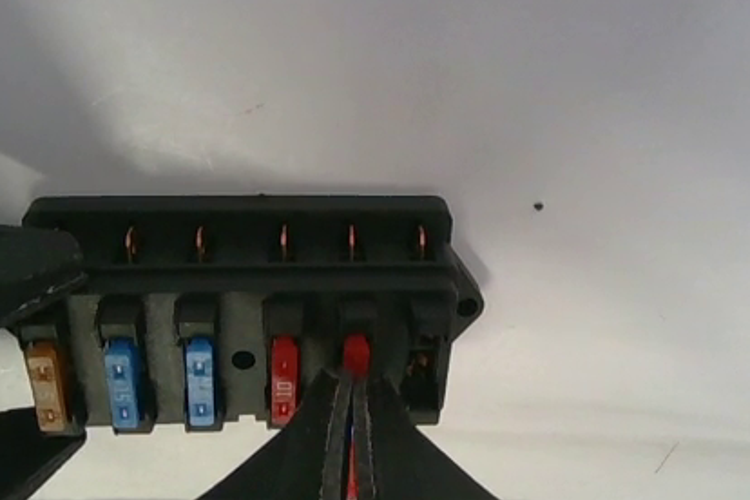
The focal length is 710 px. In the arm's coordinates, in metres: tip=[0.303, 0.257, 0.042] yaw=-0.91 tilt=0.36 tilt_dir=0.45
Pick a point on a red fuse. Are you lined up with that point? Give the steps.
Red fuse: pixel (283, 348)
Going straight down, the gripper lands at: (331, 303)
Gap right in the picture: about -0.010 m
Gap up in the picture: about 0.009 m (as if seen from straight overhead; perspective puts the point's pixel below the landing spot)
Picture right, in the arm's axes = (cos(yaw), sin(yaw)) = (cos(-0.91), sin(-0.91)) = (0.614, -0.790)
Picture up, in the arm's axes = (-sin(yaw), cos(yaw)) = (0.790, 0.614)
Move = gap right * picture right + gap up * picture up = -0.010 * (0.614, -0.790) + 0.009 * (0.790, 0.614) = (0.001, 0.013) m
Target = tip + move = (0.303, 0.257) + (0.001, 0.013) = (0.304, 0.270) m
Length of the move = sqrt(0.001^2 + 0.013^2) = 0.013 m
Lined up (within 0.02 m)? 0.013 < 0.02, so yes
